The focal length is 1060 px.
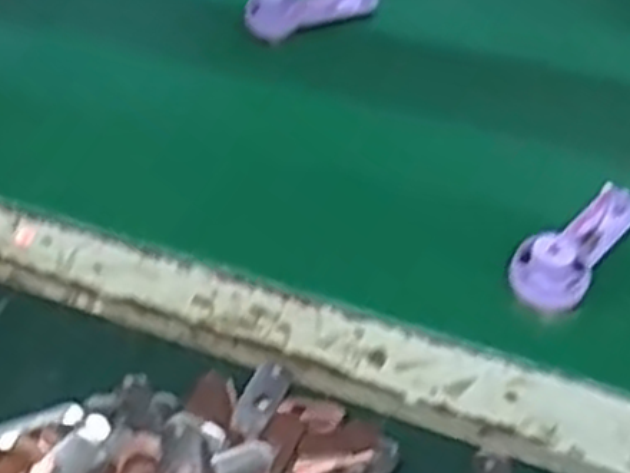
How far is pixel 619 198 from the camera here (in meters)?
0.600

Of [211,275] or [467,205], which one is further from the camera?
[467,205]

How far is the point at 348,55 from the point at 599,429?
327 millimetres

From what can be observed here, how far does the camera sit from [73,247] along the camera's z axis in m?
0.605

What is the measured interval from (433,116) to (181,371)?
0.261 metres

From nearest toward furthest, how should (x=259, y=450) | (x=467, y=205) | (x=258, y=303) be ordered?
(x=259, y=450), (x=258, y=303), (x=467, y=205)

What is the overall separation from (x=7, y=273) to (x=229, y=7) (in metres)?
0.281

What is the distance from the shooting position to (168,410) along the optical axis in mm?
528

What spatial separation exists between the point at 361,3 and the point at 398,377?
315mm

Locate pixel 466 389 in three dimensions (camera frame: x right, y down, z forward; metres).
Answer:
(0.074, 0.074, 0.530)

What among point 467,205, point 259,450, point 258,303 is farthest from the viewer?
point 467,205

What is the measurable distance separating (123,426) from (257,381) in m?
0.069

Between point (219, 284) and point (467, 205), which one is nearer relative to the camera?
point (219, 284)

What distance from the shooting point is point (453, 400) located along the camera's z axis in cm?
52.5

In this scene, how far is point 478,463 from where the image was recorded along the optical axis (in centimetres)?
50.1

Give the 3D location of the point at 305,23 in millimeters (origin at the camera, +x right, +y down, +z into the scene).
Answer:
(-7, -150, 737)

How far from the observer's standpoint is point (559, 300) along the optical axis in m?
0.559

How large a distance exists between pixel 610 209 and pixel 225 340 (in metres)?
0.227

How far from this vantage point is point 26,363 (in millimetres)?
555

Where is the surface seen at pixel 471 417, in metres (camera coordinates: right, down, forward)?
(0.075, 0.086, 0.519)

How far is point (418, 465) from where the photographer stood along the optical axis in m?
0.500

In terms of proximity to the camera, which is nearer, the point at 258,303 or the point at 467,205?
the point at 258,303

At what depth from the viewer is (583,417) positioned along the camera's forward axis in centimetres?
51.5
